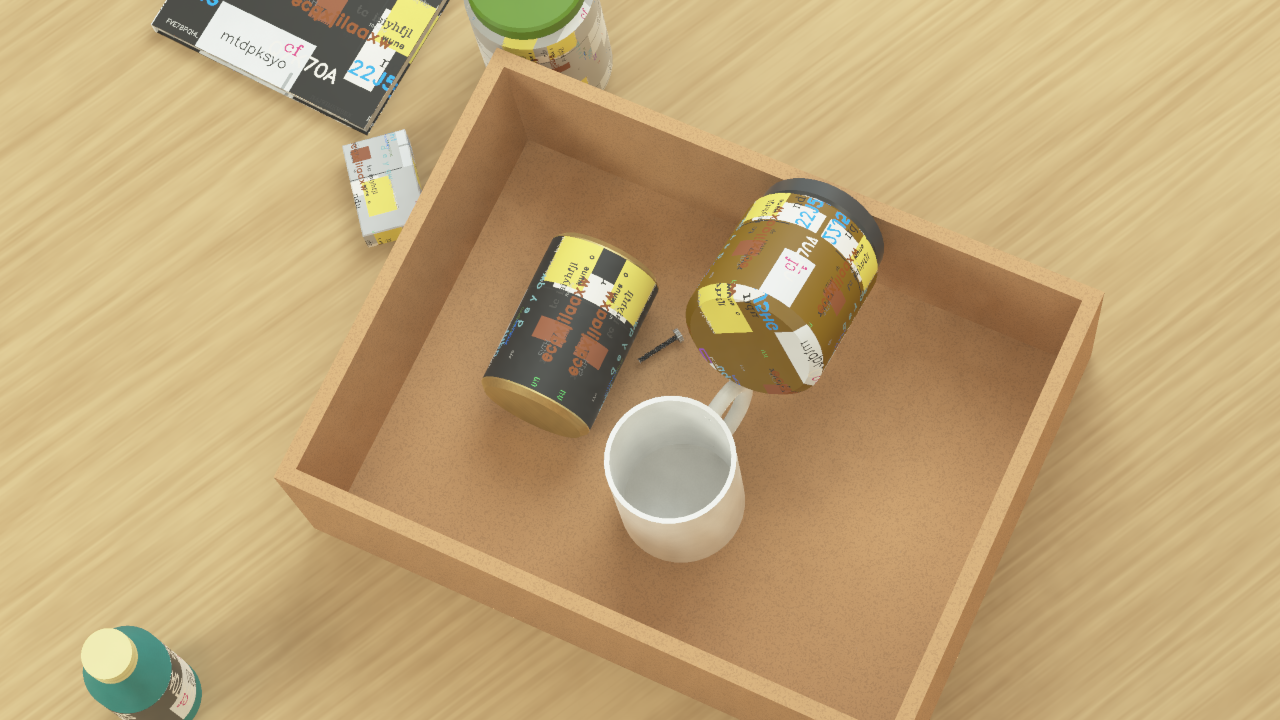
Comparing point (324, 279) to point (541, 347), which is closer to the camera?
point (541, 347)

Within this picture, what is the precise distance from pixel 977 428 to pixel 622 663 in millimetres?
265

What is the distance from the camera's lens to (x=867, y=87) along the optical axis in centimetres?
180.6

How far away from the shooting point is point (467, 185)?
1729 mm

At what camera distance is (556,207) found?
5.895ft

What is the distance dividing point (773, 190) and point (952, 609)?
27.6 cm

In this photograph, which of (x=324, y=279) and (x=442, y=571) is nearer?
(x=442, y=571)

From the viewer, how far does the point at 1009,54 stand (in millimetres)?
1805

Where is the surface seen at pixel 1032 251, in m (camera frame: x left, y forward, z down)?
(-0.249, 1.762, -0.069)

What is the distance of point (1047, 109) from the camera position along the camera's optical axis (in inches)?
70.49

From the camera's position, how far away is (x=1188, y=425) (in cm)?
171.8

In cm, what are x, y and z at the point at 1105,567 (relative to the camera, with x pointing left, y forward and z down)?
(-28.5, 169.5, 12.7)

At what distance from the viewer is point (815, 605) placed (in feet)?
5.579

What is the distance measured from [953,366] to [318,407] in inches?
15.73

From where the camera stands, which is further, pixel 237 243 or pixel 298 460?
pixel 237 243

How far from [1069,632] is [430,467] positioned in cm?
41.0

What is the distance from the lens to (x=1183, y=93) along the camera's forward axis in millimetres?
1786
